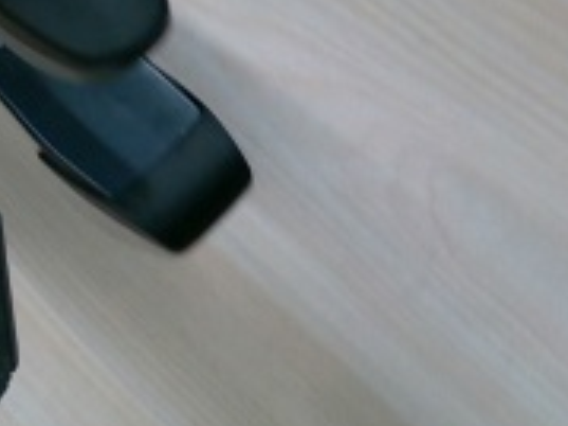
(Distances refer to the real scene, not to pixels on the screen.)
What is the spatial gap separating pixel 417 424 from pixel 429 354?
21mm

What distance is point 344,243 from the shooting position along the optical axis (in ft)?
0.748

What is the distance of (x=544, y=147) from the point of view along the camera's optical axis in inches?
9.43

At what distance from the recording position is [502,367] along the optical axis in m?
0.212

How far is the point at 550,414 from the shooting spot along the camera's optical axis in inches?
8.15

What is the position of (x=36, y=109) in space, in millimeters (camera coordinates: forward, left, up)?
(231, 83, 35)

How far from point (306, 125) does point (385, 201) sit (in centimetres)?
3.9

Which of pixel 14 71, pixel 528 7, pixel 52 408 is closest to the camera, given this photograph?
pixel 52 408

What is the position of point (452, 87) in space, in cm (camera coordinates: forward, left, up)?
(24.9, -6.1, 4.6)

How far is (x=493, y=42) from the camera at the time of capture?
0.256 m

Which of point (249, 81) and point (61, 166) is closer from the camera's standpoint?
point (61, 166)

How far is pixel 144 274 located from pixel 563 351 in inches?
5.28

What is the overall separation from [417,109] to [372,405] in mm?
104

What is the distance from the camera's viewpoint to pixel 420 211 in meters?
0.231

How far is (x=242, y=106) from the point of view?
248mm

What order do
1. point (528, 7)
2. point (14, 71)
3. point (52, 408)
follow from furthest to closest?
point (528, 7) > point (14, 71) > point (52, 408)

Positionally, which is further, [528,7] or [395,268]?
[528,7]

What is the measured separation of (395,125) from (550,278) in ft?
0.239

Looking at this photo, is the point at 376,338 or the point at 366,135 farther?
the point at 366,135

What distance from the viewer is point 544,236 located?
0.227 m

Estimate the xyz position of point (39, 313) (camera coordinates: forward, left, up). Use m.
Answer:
(0.221, 0.078, -0.032)

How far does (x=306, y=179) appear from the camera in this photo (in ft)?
0.776

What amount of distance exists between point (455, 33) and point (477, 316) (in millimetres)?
108
